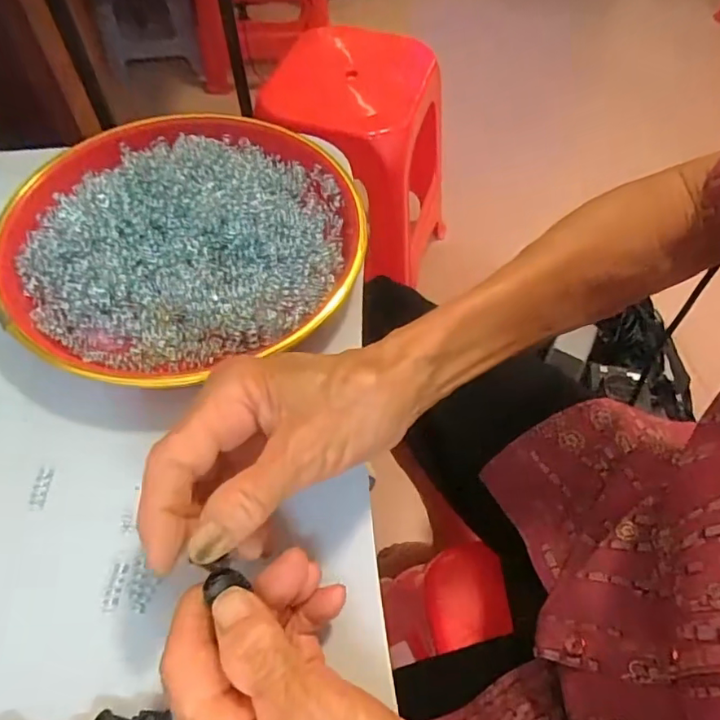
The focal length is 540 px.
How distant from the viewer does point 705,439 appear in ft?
0.880

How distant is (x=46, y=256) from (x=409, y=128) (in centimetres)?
68.5

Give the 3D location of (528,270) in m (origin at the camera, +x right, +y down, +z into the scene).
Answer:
(0.088, -0.046, 0.278)

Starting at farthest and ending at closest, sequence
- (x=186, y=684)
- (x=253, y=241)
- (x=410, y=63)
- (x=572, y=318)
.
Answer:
1. (x=410, y=63)
2. (x=253, y=241)
3. (x=572, y=318)
4. (x=186, y=684)

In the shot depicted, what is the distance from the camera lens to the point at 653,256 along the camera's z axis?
29.7 cm

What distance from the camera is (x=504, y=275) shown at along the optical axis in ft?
0.907

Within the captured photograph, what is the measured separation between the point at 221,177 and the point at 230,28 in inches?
63.57

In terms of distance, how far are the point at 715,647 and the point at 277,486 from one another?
182mm

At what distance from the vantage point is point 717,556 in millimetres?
216

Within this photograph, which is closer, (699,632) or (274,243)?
(699,632)

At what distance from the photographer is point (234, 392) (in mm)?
225

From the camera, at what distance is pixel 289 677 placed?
0.588ft

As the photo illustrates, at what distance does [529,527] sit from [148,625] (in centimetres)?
27.3

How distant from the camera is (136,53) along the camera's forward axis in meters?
1.916

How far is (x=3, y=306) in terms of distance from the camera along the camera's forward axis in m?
0.312

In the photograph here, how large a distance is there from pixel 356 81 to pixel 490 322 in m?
0.838

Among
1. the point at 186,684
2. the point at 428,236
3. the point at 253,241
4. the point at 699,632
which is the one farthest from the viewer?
the point at 428,236

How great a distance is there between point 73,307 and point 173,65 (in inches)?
78.92

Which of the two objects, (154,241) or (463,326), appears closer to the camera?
(463,326)

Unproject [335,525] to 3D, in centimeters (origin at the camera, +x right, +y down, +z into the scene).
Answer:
(-1.2, 8.3, 26.9)

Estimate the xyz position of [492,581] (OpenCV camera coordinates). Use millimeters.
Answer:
(115, 190, 454)

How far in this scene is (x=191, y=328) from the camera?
12.59 inches

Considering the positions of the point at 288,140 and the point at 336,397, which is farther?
the point at 288,140
